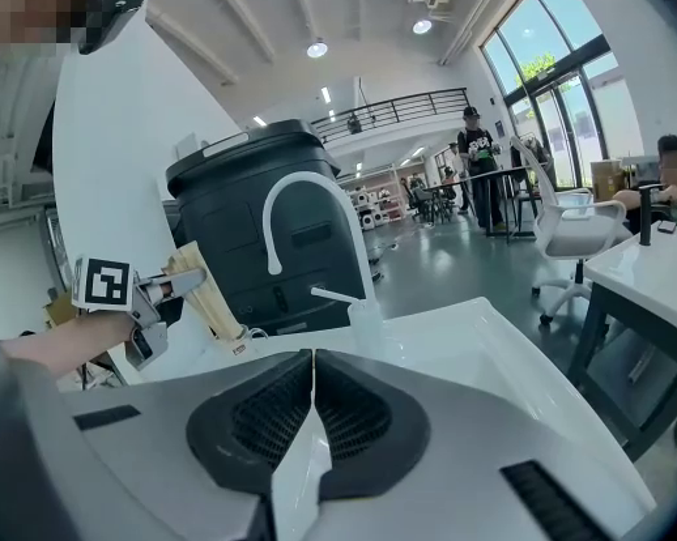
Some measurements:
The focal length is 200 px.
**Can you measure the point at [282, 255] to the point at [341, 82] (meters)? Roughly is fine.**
Looks like 6.07 m.

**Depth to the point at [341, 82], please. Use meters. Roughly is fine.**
4.02 m, roughly.

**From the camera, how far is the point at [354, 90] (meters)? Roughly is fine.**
Around 4.16 m.

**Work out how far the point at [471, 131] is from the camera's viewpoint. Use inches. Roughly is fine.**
Estimated at 76 in.

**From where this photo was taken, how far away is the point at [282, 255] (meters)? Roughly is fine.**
0.55 m, roughly.

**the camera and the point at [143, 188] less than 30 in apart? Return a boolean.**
true

